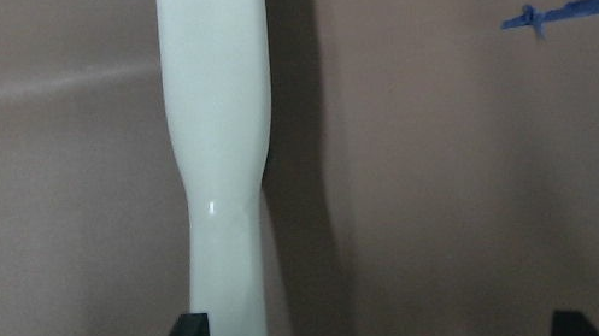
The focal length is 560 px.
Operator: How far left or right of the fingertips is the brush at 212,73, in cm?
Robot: Approximately 5.9 cm to the left.
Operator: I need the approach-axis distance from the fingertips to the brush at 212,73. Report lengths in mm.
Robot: Still 46 mm.
